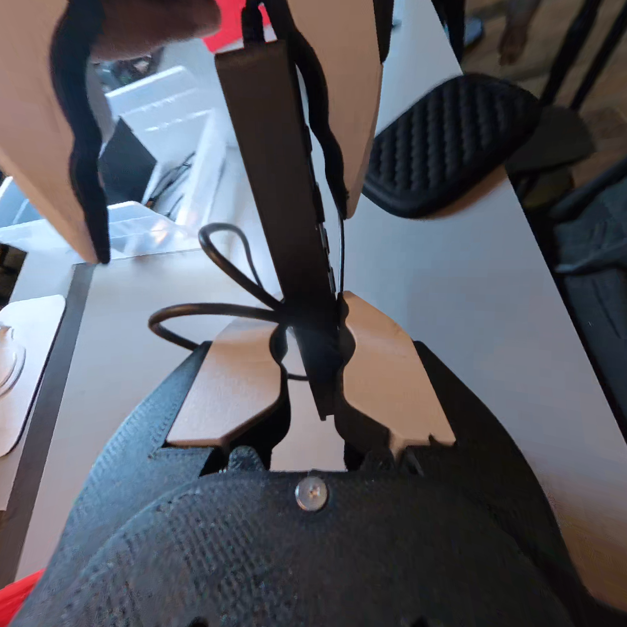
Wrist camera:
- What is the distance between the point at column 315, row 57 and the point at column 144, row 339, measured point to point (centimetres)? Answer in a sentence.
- In the real scene, the point at column 315, row 57 and the point at column 144, row 339 are separated by 35 cm, point to point.
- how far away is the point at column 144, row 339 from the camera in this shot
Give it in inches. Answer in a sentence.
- In camera coordinates, the point at column 144, row 339 has a depth of 13 in.
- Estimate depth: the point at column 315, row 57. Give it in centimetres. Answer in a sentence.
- From the lens, the point at column 315, row 57 is about 8 cm away.
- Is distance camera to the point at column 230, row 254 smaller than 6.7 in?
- no
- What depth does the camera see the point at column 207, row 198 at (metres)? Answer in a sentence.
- The estimated depth of the point at column 207, row 198 from the camera is 0.36 m.
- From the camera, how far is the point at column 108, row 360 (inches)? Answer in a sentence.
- The point at column 108, row 360 sits 13 in from the camera.
